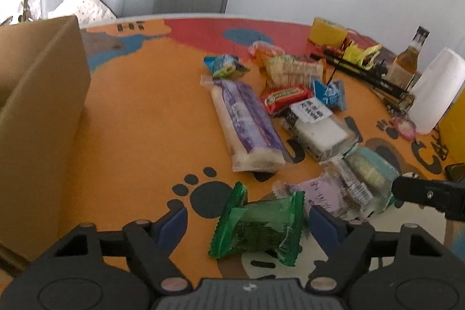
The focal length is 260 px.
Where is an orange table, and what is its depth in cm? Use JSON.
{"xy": [132, 112], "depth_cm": 24.6}
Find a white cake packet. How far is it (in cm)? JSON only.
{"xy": [320, 129], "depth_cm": 25.8}
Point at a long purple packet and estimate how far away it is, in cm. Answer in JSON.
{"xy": [245, 122], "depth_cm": 22.5}
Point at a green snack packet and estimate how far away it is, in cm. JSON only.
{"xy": [262, 228], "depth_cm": 15.9}
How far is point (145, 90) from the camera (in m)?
0.276
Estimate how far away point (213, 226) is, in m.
0.183
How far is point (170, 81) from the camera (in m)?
0.296
